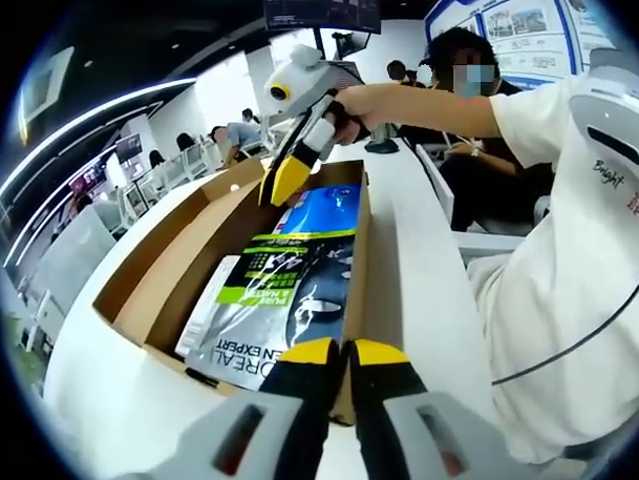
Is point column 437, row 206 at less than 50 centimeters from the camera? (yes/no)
yes
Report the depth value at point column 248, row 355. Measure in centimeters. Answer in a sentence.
Relative to the camera, point column 248, row 355 sits at a depth of 13.1 centimeters.
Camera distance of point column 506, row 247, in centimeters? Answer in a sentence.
The camera is separated from point column 506, row 247 by 32.2 centimeters.
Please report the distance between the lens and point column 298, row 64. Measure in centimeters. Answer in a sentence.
Point column 298, row 64 is at a depth of 18.9 centimeters.
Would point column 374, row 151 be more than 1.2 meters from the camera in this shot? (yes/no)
no
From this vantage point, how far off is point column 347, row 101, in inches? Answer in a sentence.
The camera is separated from point column 347, row 101 by 8.8 inches.
